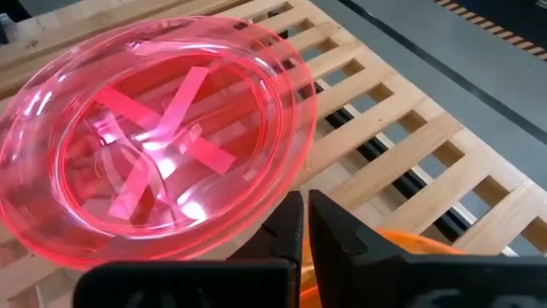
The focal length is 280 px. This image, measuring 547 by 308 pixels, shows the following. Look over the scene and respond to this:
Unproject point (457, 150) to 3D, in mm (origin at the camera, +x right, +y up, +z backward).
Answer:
(99, 3, -153)

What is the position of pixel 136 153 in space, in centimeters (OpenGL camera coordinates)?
(-7.4, 0.1, -14.5)

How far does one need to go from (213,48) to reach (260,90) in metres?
0.042

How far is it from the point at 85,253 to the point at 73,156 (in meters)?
0.054

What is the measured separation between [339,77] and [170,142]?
0.374 feet

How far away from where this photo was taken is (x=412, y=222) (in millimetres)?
132

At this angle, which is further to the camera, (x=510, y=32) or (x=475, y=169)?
(x=510, y=32)

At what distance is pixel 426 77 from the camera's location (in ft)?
5.085

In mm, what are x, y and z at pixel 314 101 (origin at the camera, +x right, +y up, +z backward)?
(21, 32, -164)

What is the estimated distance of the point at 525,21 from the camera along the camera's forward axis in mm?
1759

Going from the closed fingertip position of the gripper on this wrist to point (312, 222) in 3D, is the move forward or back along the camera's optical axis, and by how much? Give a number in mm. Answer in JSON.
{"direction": "back", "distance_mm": 20}

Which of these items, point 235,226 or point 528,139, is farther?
point 528,139

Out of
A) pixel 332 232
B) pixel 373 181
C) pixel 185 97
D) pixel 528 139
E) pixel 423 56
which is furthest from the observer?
pixel 423 56

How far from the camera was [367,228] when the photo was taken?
73 millimetres

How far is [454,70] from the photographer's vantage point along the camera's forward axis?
1.581m

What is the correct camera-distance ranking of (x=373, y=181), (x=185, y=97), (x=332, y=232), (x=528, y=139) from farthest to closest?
1. (x=528, y=139)
2. (x=185, y=97)
3. (x=373, y=181)
4. (x=332, y=232)

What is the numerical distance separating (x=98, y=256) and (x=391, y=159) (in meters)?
0.146

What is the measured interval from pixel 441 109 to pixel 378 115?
40 mm

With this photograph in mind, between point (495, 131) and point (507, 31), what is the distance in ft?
2.671

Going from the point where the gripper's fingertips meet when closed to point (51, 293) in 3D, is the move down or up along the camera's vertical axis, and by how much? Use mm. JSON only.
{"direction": "down", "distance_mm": 41}

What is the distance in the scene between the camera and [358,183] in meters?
0.143

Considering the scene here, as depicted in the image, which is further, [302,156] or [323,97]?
[323,97]

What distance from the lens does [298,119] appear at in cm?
15.8

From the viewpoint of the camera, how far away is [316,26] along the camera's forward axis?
7.97 inches

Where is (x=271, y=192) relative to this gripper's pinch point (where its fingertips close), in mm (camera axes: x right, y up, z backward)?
(-14, 0, -28)

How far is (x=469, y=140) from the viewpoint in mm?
155

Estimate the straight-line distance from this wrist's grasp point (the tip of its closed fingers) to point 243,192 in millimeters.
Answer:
39
